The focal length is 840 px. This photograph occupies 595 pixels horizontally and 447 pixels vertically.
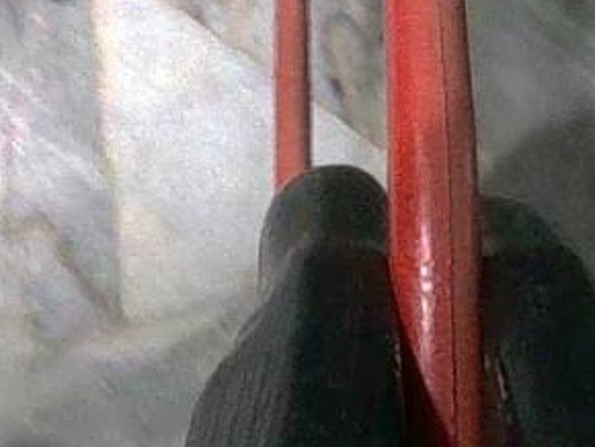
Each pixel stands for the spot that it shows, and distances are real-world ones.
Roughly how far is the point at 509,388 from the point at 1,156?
65.8 cm

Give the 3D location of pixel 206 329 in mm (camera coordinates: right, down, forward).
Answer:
(-69, 81, 658)

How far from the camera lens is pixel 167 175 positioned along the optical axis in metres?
0.67

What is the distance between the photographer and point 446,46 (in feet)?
0.25

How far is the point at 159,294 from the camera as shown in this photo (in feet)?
2.16

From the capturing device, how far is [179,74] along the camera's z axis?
0.68 metres

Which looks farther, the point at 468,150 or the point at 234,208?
the point at 234,208

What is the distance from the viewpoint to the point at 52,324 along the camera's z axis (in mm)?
654

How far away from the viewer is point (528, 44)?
0.71 m

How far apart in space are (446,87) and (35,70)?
651 millimetres

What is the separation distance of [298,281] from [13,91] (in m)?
0.65

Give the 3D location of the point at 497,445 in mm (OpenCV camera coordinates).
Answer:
(15, 16, 61)

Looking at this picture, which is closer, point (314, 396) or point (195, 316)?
point (314, 396)

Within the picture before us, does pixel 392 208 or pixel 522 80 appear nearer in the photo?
pixel 392 208

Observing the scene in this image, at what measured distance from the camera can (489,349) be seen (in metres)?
0.07

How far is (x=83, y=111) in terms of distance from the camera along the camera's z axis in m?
0.68

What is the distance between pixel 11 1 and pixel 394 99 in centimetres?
67.4

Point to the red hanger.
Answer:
(421,54)
